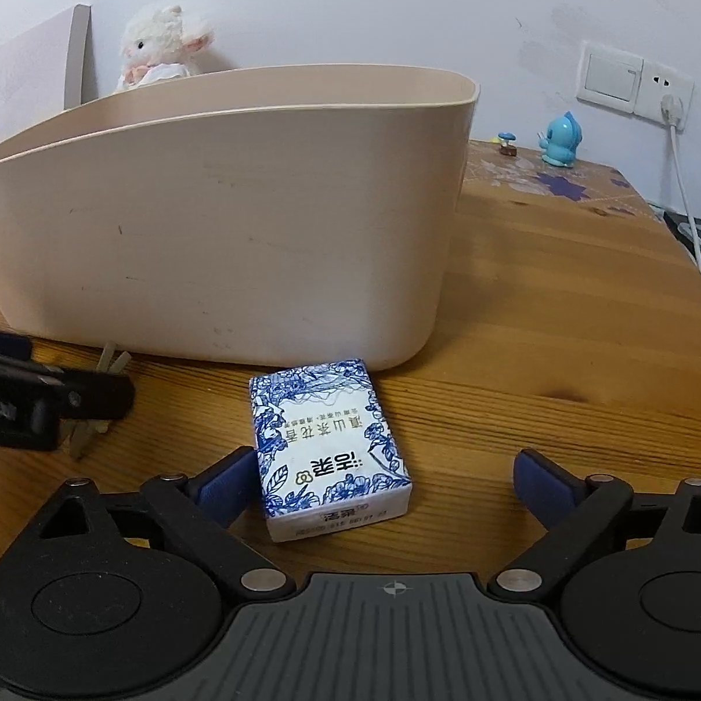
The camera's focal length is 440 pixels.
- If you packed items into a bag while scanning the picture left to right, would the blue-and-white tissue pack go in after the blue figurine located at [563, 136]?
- no
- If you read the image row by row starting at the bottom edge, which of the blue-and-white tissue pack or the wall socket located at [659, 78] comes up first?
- the blue-and-white tissue pack
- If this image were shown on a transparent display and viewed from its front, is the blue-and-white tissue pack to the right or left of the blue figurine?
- left
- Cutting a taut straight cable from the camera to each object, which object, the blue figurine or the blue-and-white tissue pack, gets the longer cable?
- the blue figurine
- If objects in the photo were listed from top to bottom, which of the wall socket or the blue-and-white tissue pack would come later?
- the blue-and-white tissue pack
